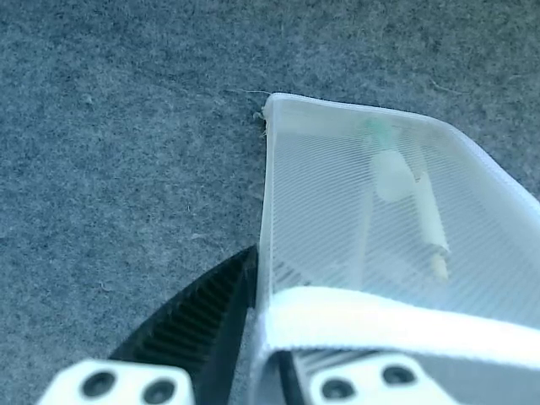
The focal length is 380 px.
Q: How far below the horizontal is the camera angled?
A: 86°
